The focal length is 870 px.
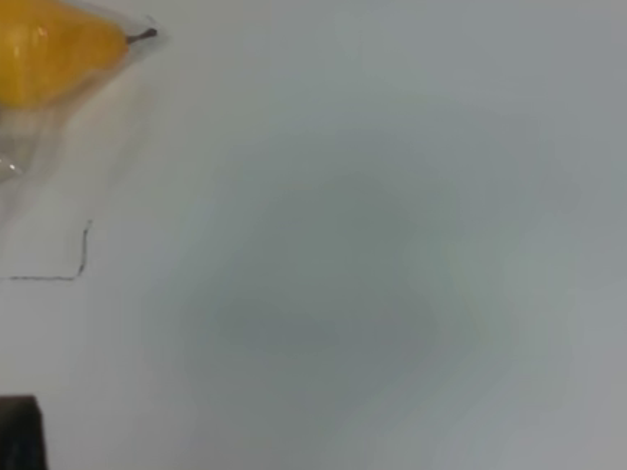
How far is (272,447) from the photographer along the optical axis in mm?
407

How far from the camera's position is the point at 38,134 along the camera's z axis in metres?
0.537

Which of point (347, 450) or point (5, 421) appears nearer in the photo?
point (5, 421)

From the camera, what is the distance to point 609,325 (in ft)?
1.490

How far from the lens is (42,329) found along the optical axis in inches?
17.62

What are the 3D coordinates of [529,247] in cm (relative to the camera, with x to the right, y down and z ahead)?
(12.1, 0.7, 48.7)

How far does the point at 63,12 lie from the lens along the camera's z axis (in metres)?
0.529

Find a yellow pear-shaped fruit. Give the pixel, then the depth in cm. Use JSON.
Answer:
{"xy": [33, 39], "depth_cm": 51.0}

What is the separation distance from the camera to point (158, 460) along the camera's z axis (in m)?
0.402

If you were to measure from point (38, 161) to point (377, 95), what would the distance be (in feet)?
0.702

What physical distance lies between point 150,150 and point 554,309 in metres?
0.253

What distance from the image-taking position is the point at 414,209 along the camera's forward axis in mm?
504

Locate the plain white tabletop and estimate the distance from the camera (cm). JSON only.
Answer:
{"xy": [449, 245], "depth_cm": 48.7}

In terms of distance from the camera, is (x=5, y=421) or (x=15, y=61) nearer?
(x=5, y=421)

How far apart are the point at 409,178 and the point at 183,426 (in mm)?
201

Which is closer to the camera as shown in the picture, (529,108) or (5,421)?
(5,421)

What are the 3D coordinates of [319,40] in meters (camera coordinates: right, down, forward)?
(0.005, -0.134, 0.604)

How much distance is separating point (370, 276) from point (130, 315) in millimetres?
127

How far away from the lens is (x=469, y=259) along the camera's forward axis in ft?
1.577
